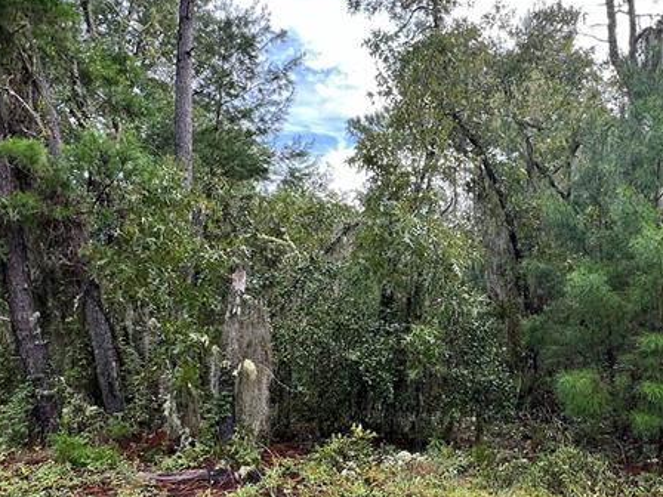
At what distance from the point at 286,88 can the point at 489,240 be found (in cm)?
495

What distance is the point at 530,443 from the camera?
178 inches

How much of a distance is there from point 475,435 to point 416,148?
2817 millimetres

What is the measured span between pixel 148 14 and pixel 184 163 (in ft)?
9.94

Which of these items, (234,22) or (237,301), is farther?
(234,22)

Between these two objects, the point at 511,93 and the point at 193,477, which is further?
the point at 511,93

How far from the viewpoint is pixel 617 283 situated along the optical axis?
12.4 feet

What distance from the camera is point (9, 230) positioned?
5.18 metres

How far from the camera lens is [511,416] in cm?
499

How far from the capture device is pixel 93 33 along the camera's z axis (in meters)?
6.25

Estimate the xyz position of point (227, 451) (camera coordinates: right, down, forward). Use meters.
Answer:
(-0.65, 1.47, 4.05)

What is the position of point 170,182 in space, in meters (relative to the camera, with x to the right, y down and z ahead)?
(-1.18, -0.52, 4.86)

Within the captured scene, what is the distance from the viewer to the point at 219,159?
890 cm

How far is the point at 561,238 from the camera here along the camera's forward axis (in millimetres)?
4448

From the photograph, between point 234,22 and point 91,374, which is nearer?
point 91,374

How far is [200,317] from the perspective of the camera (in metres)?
4.76

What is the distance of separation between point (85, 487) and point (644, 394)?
3.70m

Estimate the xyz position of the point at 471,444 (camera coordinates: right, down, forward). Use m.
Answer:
(1.37, 1.84, 4.72)

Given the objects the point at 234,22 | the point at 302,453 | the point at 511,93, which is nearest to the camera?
the point at 302,453

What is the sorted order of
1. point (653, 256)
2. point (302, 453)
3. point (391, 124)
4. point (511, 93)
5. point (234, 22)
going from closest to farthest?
point (653, 256) → point (302, 453) → point (391, 124) → point (511, 93) → point (234, 22)

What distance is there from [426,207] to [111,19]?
4.78 meters

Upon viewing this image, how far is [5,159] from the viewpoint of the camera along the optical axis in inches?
199

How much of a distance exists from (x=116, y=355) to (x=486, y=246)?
3911 mm
